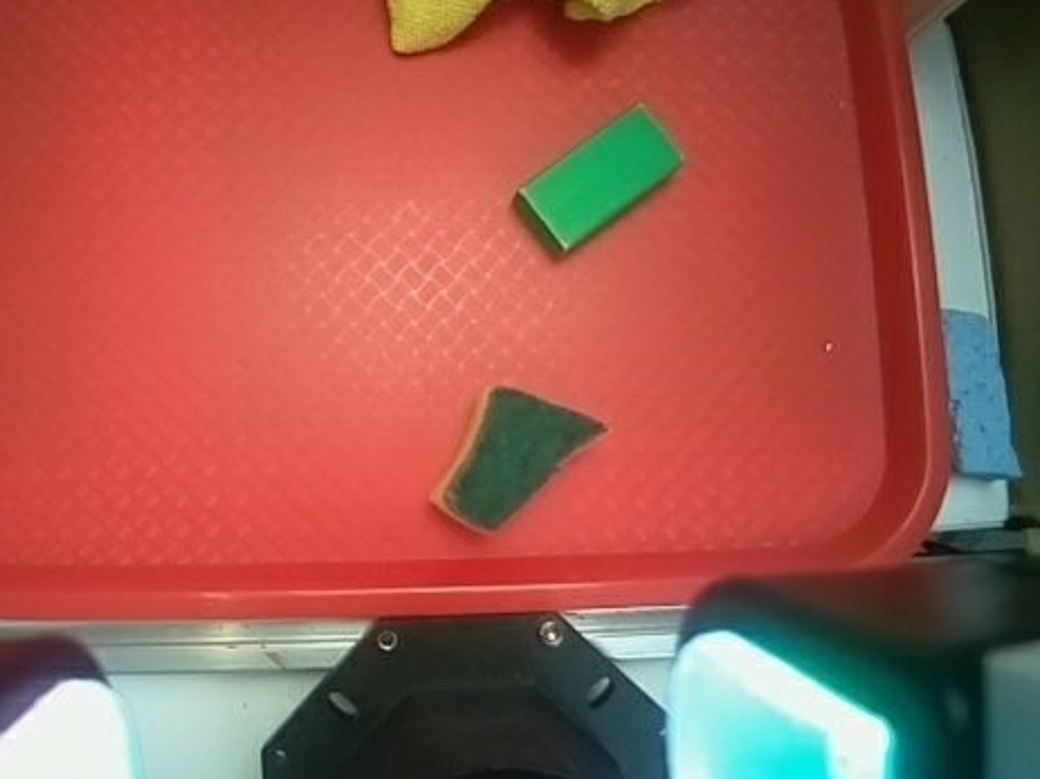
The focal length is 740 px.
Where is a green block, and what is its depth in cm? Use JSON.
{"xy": [598, 178], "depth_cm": 28.4}
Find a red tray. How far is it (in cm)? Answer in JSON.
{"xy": [133, 326], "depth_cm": 29.3}
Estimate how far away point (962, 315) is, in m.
0.29
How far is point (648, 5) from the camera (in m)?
0.31
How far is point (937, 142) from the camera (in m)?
0.31
